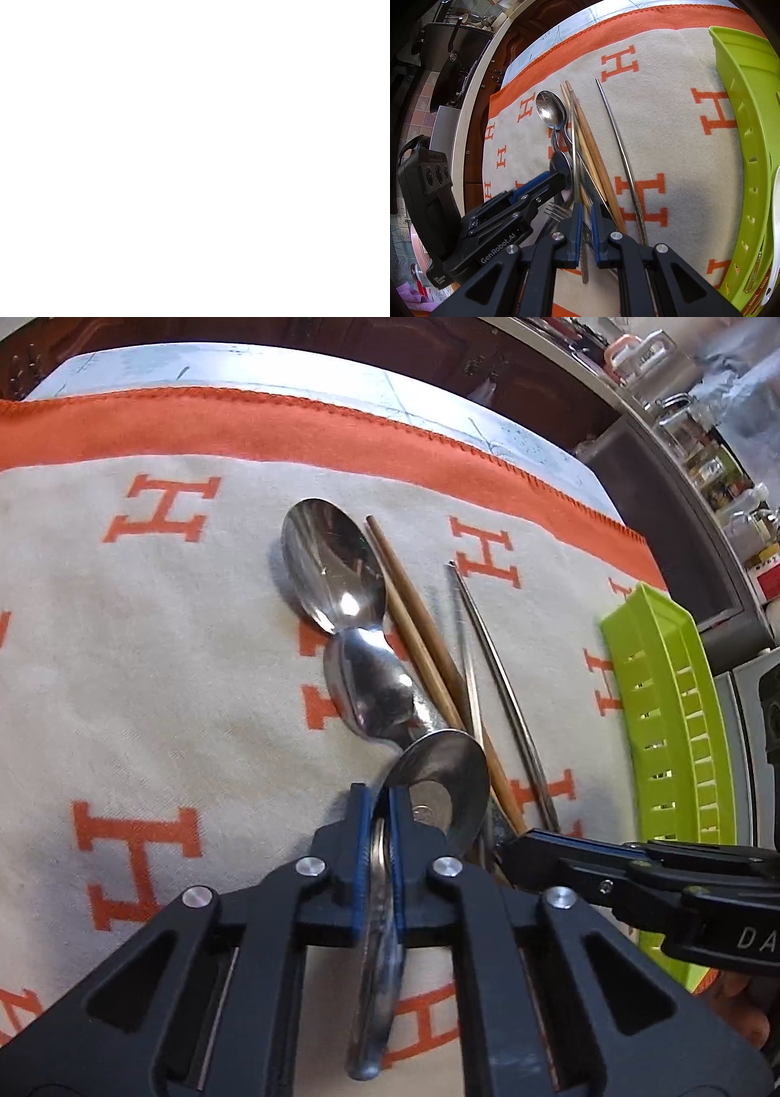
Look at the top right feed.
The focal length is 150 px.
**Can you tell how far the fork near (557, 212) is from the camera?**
0.155 m

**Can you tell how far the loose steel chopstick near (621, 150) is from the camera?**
0.127 m

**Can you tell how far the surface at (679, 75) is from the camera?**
0.099 m

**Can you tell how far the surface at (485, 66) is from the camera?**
0.348 m

